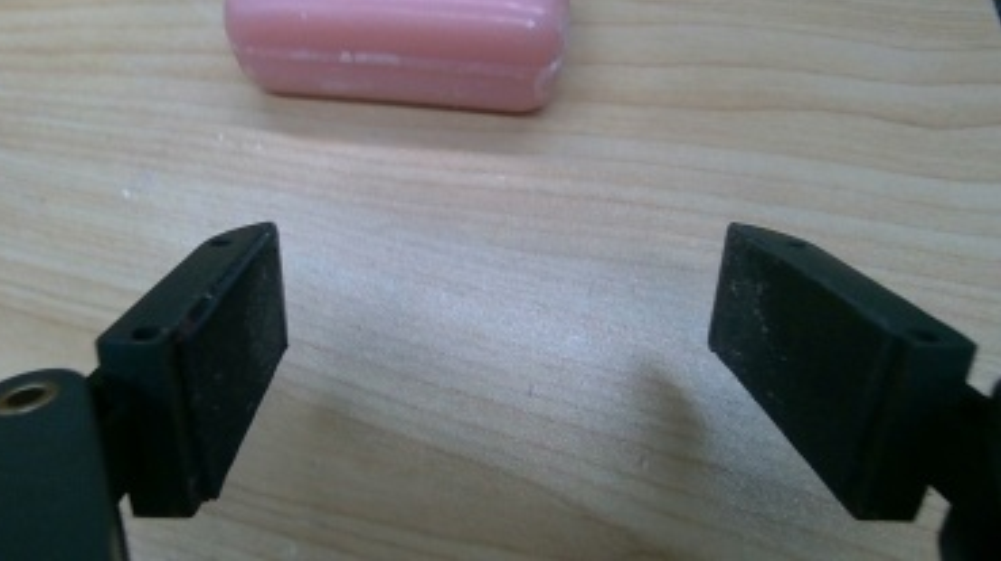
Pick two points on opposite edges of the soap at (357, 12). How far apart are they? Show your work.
True size ~ 7.6 cm
Opposite edges: (226, 12), (568, 12)
Apparent size = 568 - 226 = 342 px
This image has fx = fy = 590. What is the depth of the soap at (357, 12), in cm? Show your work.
Distance from the camera = focal length * true size / apparent size = 590 * 7.6 / 342 = 13.1 cm
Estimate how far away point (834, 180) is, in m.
0.136
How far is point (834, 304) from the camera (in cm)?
7.1
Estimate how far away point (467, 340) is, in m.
0.118
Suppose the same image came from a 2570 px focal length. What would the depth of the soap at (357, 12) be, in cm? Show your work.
Distance from the camera = focal length * true size / apparent size = 2570 * 7.6 / 342 = 57.1 cm
